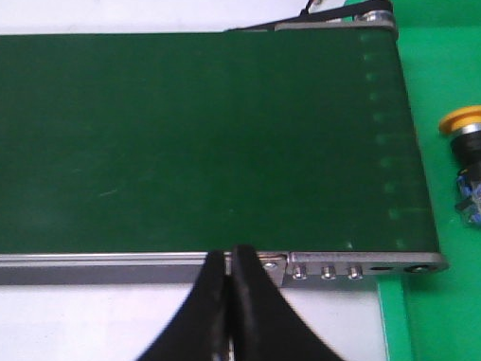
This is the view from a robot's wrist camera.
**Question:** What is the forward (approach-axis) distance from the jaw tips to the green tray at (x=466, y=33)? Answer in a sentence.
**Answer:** Looking down the gripper's axis, the fingertips are behind the green tray at (x=466, y=33) by 29.8 cm.

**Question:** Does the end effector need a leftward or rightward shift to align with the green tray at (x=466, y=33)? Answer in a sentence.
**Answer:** Relative to my fingers, the green tray at (x=466, y=33) is on my right.

